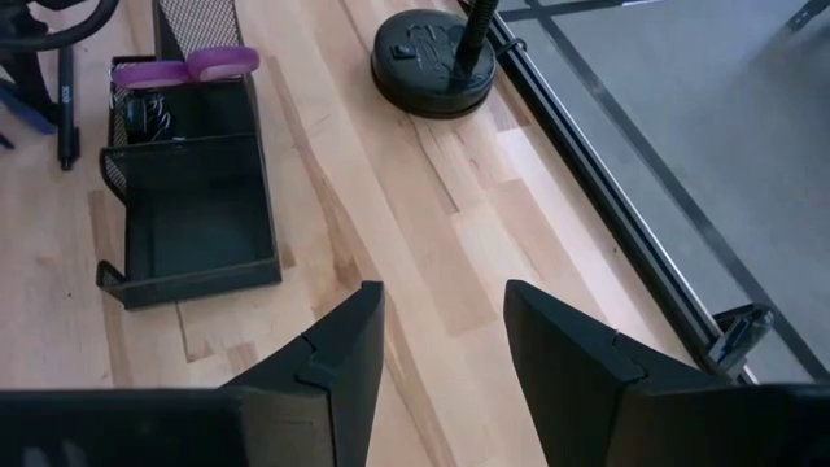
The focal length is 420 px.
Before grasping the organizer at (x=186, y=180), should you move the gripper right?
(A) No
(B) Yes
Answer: (A)
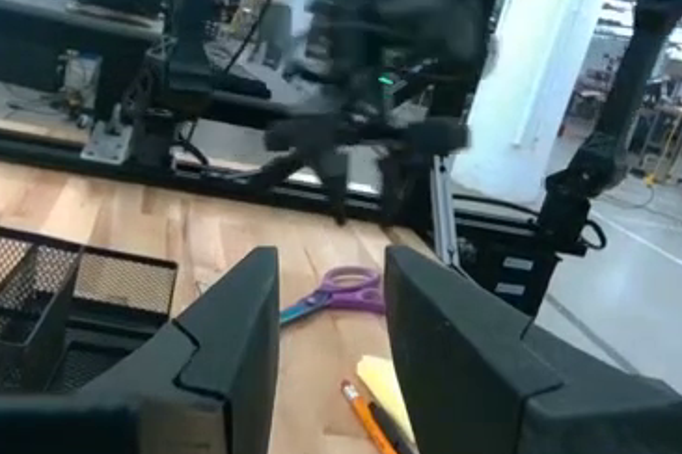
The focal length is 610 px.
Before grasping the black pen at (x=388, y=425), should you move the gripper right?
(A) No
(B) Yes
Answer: (B)
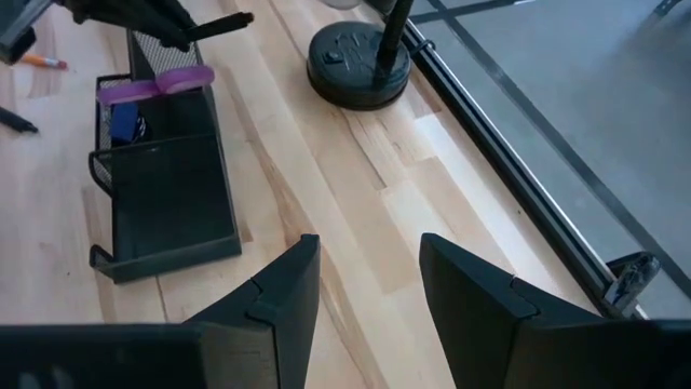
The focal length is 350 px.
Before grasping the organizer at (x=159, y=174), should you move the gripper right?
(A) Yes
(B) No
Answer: (B)
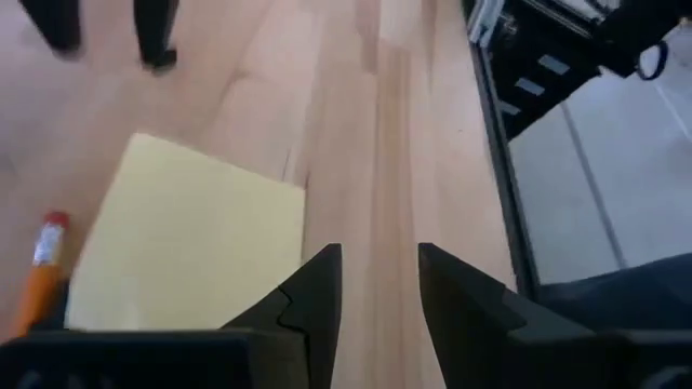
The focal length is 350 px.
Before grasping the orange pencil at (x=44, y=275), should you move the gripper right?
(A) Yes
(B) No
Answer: (B)
